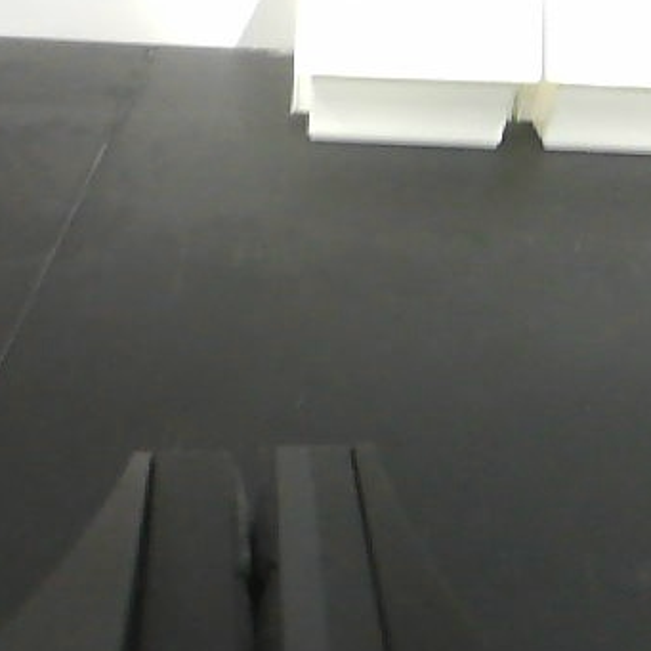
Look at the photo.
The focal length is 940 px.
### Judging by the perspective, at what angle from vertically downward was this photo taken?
57 degrees.

